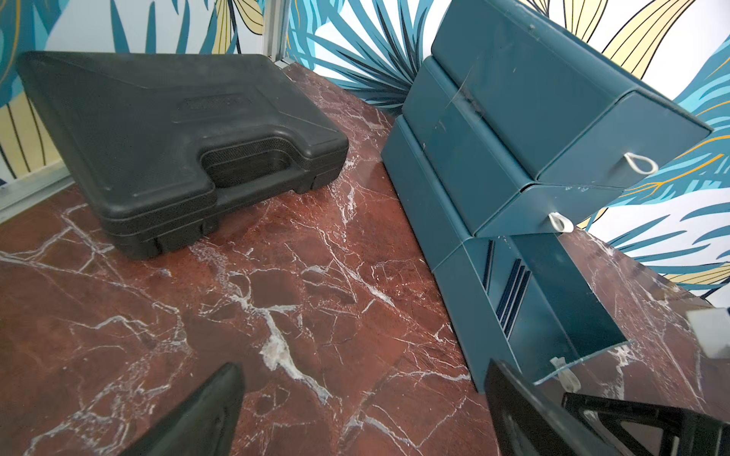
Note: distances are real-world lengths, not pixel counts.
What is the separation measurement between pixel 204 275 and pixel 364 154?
0.279 metres

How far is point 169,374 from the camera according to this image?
0.582 ft

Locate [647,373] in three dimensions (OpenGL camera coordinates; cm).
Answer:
(40.1, -19.5, -36.1)

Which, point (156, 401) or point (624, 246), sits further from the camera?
point (624, 246)

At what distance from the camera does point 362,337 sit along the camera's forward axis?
0.242 metres

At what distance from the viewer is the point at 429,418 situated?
222 millimetres

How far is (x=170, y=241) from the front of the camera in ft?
0.683

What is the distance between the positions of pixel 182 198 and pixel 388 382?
0.722 ft

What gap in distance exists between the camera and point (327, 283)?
261mm

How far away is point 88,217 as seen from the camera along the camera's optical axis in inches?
8.43

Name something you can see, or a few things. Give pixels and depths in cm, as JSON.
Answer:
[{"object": "bench", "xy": [276, 315], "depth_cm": 22.5}]

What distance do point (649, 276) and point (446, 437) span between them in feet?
2.042

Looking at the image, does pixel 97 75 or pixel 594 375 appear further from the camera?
pixel 594 375

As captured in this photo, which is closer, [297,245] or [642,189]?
[297,245]

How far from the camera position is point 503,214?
235mm

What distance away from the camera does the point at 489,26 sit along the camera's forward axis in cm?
23.4

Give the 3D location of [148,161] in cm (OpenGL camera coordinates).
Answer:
(-16.1, 4.5, -19.1)

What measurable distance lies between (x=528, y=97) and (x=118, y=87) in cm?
34.5
